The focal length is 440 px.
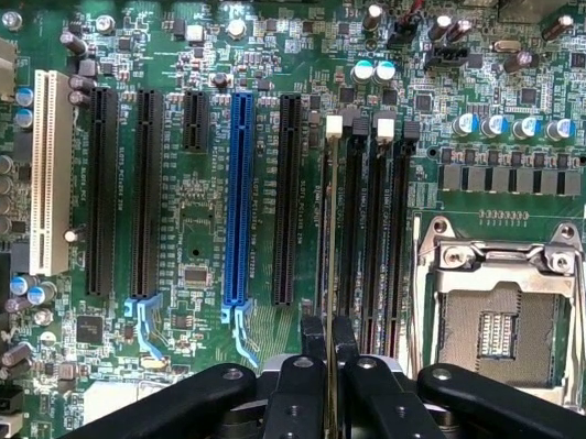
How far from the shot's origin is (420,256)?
189 millimetres

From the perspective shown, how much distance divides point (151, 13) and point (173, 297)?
0.13m

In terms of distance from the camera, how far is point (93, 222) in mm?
185

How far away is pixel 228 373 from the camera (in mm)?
103

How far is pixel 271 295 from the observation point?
0.19 m

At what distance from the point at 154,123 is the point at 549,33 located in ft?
0.56

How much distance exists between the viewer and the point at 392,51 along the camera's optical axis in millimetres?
187

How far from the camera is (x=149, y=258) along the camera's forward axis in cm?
18.7

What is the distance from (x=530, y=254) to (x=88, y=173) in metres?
0.19

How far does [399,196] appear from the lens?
18.7cm

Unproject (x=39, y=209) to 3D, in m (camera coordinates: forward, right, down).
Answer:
(0.178, -0.105, -0.004)

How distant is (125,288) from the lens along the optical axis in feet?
0.64

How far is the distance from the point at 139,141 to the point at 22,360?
112 millimetres

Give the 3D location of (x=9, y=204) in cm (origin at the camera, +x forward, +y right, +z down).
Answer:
(19.1, -12.6, -0.7)

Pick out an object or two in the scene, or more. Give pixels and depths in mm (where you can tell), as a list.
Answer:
- square metal processor socket (496, 314): 190 mm
- white latch (334, 125): 171 mm
- ram (331, 269)
- green motherboard (203, 213): 192 mm
